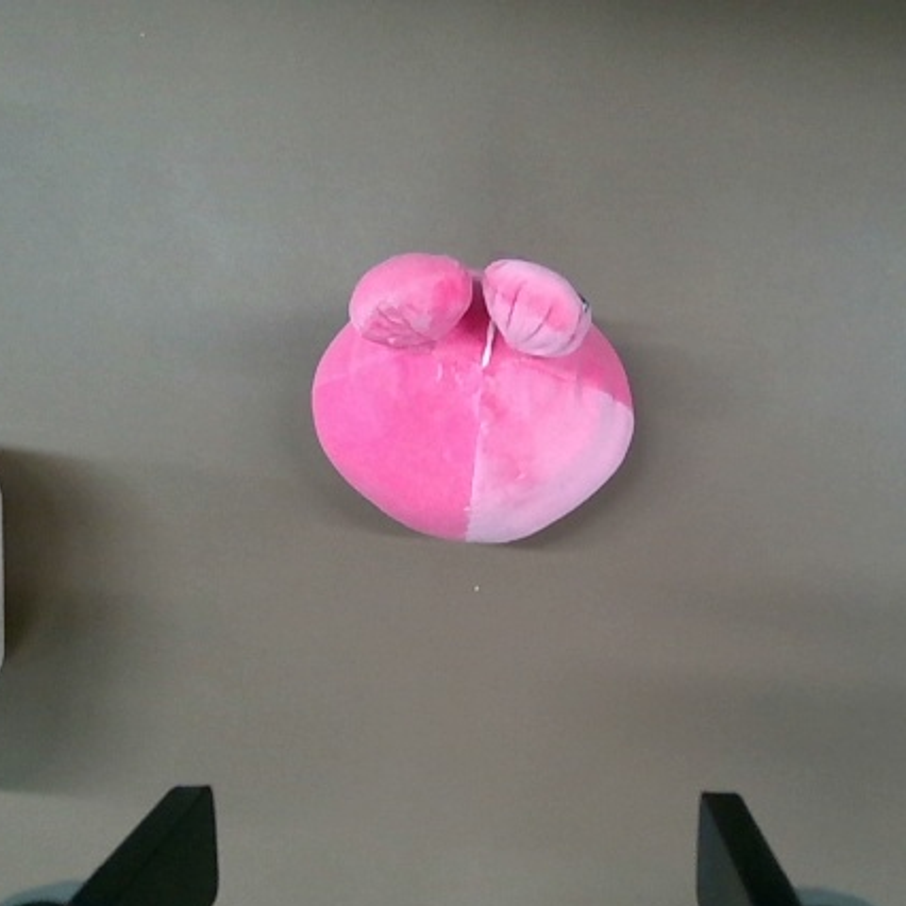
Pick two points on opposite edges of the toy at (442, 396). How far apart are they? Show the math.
Actual size: about 18.4 cm
Edges: (313, 388), (631, 410)
Size in pixels = sqrt((631 - 313)^2 + (410 - 388)^2) = 319 px
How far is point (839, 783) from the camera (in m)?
0.59
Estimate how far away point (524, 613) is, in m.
0.58
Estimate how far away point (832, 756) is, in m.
0.59
